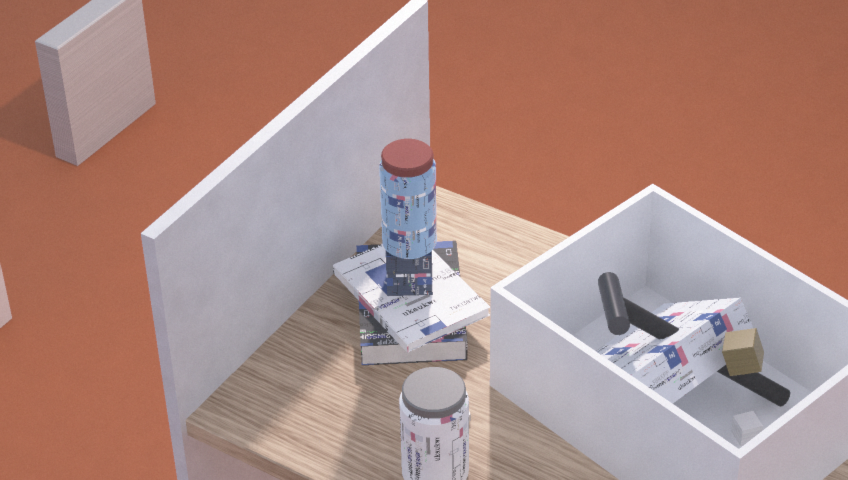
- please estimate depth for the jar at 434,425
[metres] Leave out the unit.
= 2.18
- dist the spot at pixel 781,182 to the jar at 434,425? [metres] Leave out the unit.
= 2.04
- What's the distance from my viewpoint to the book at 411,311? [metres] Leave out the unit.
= 2.45
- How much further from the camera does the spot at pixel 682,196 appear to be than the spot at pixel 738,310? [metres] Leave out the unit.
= 1.69
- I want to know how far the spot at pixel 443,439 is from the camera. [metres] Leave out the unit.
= 2.20
